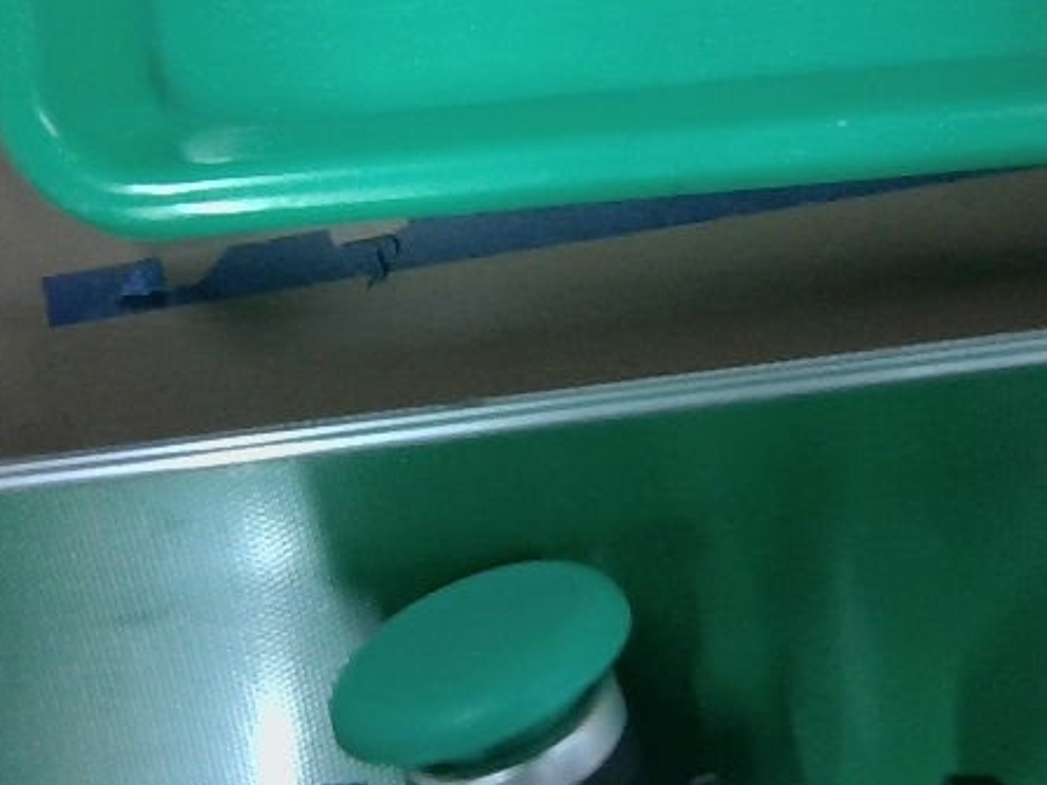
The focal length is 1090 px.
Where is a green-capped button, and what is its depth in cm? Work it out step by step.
Pixel: (474, 671)
Edges: (337, 736), (622, 594)
Apparent span = √((622 - 337)² + (736 - 594)²) = 318 px
True span ≈ 4.1 cm
Distance = focal length × true span / apparent span = 1090 × 4.1 / 318 = 14.1 cm
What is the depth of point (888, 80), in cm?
19.7
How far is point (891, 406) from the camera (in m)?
0.15
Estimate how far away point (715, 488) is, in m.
0.15
